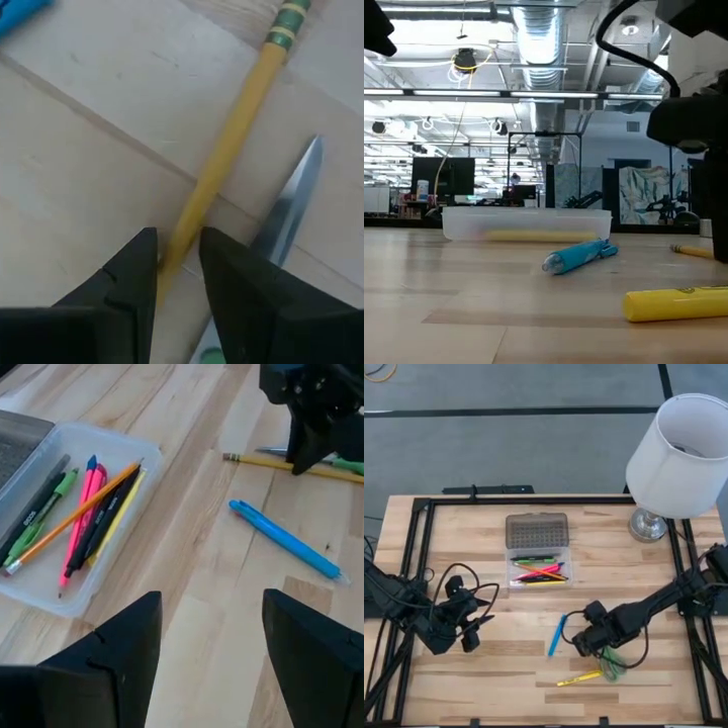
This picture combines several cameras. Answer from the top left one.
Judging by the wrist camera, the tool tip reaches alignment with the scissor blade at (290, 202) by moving up.
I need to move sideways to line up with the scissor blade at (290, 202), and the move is 3.5 cm to the right.
